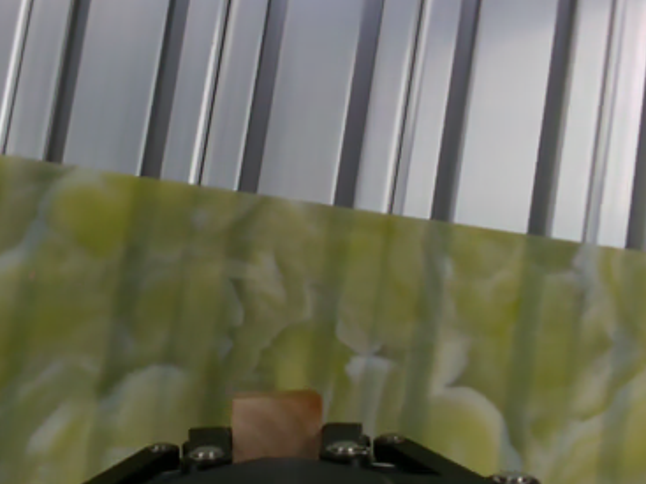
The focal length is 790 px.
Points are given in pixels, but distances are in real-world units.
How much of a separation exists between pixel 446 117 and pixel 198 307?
129mm

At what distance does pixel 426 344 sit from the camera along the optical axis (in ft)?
1.058

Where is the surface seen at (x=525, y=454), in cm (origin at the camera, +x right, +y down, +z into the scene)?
(8.0, 8.5, 32.2)

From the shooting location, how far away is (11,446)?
306 millimetres

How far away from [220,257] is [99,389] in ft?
0.231

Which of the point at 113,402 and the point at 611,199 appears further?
the point at 611,199

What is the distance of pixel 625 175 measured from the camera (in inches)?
13.24

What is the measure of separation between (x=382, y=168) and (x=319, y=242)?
1.59 inches

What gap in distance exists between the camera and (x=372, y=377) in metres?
0.320

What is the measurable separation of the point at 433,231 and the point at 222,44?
116mm

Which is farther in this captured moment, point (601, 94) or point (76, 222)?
point (601, 94)

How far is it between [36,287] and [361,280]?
13.0 cm

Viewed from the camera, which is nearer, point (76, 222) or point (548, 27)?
point (76, 222)

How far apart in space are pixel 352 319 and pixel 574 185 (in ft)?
0.352

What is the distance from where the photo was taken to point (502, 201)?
331 millimetres

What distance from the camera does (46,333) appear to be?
1.018ft

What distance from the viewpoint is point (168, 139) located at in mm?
322

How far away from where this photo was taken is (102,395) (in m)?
0.310

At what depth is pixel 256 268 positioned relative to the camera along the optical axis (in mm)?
319

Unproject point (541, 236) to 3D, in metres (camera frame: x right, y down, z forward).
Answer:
(0.089, -0.002, 0.331)

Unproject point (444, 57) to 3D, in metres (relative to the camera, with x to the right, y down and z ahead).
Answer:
(0.051, -0.077, 0.335)
